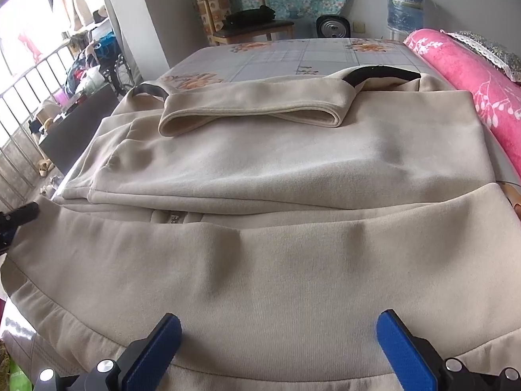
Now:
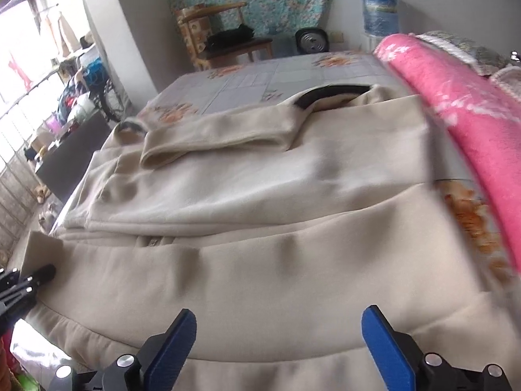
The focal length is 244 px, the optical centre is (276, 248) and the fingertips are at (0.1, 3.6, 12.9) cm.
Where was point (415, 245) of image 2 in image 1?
[490, 249]
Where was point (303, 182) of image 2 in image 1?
[368, 162]
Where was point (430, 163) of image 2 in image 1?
[490, 162]
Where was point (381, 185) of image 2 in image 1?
[452, 178]
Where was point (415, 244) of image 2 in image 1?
[490, 247]
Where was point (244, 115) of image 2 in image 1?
[285, 84]
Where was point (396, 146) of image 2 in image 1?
[456, 139]
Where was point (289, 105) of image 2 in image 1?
[339, 80]
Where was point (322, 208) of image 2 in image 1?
[394, 196]
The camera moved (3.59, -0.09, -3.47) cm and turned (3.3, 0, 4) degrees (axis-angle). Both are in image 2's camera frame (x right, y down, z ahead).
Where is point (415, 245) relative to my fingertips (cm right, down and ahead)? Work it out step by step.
Match in image 1: (490, 249)
Lens distortion: too large to triangulate
Estimated depth ≈ 13.8 cm
Right of the camera ≈ 8.9 cm
Down from the camera ≈ -0.2 cm
Offset = (right, down, depth) - fingertips = (8.9, -0.2, 13.8) - (0.1, 3.6, 12.9) = (8.8, -3.8, 0.9) cm
If I closed now, would that point be between the fingertips? no
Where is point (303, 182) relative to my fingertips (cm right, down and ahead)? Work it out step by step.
Match in image 1: (368, 162)
Lens distortion: too large to triangulate
Estimated depth ≈ 17.8 cm
Right of the camera ≈ 2.0 cm
Down from the camera ≈ -5.0 cm
Offset = (right, down, depth) - fingertips = (2.0, -5.0, 17.8) - (0.1, 3.6, 12.9) = (1.9, -8.6, 4.9) cm
If I closed now, would that point be between the fingertips? no
